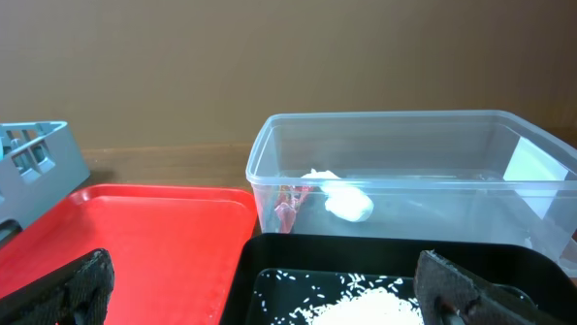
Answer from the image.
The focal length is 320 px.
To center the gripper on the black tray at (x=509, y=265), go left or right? right
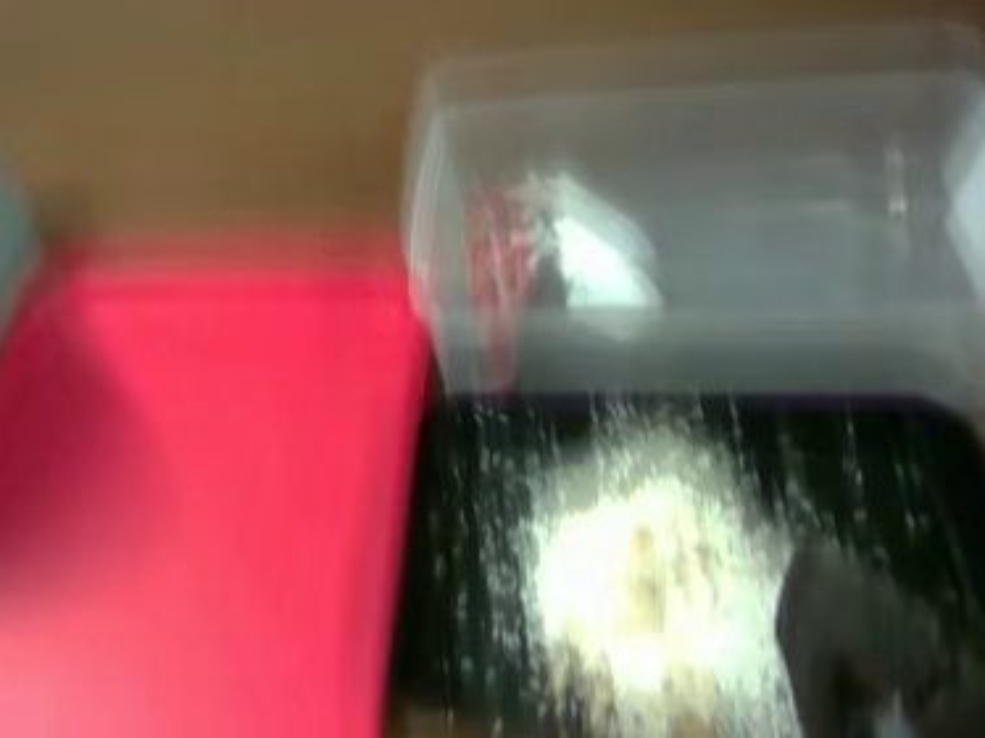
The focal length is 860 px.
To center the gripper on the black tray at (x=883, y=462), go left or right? right
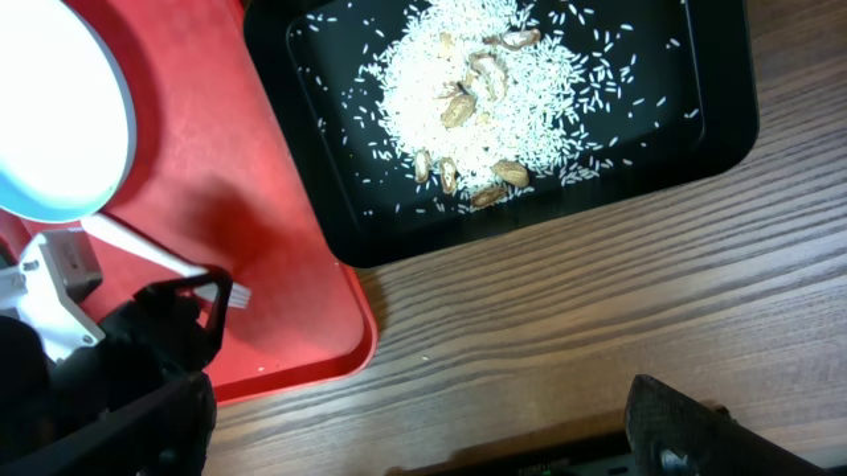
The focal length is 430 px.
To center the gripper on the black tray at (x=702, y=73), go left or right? right
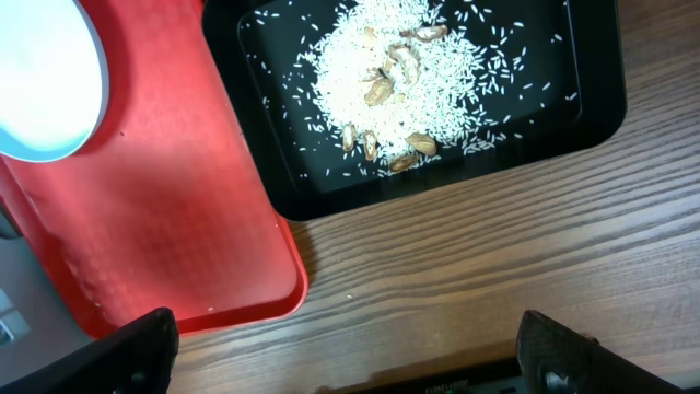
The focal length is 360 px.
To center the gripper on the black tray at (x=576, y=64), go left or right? right
